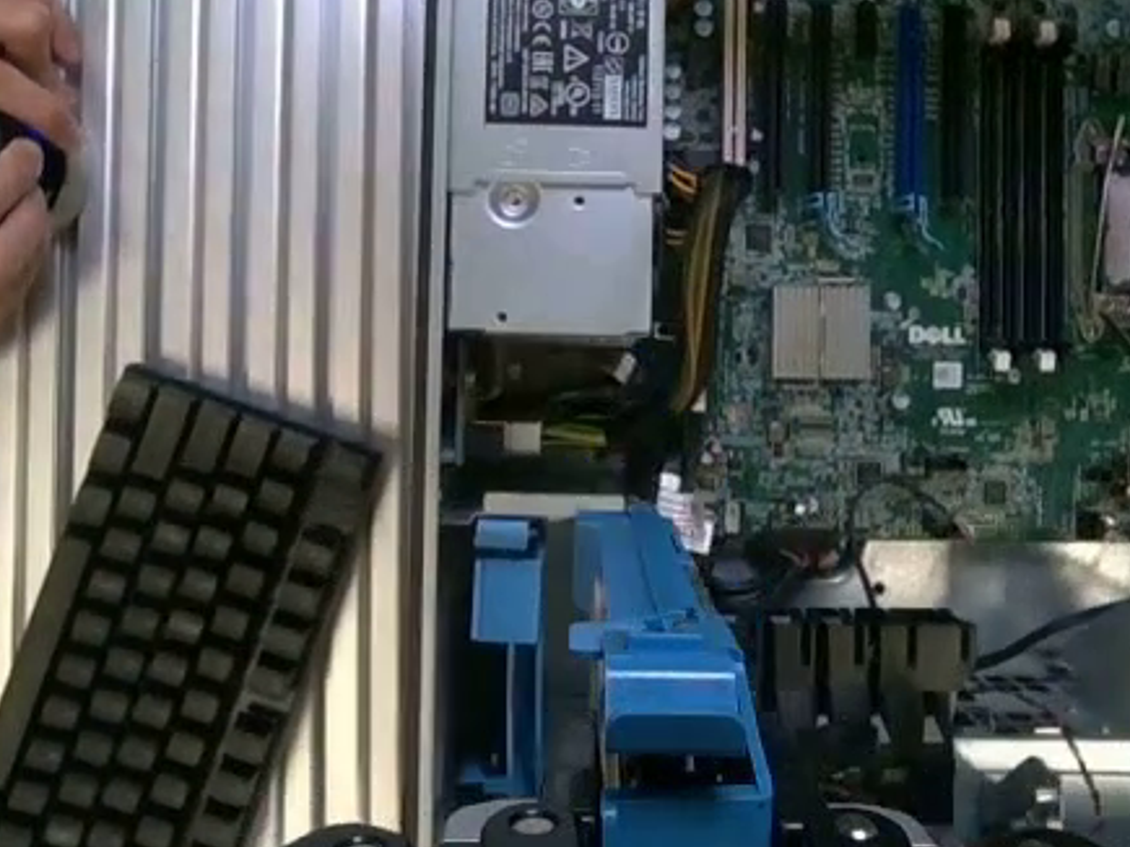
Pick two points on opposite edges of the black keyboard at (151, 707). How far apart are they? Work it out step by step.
True size ~ 11.8 cm
Opposite edges: (18, 657), (276, 755)
Size in pixels = sqrt((276 - 18)**2 + (755 - 657)**2) = 276 px
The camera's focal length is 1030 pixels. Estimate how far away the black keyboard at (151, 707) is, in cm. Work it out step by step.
Depth = focal length * true size / size in pixels = 1030 * 11.8 / 276 = 44.0 cm
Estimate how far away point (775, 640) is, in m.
0.393
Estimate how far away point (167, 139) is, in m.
0.477
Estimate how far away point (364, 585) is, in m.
0.464
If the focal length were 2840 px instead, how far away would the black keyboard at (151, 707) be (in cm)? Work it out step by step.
Depth = focal length * true size / size in pixels = 2840 * 11.8 / 276 = 121.4 cm
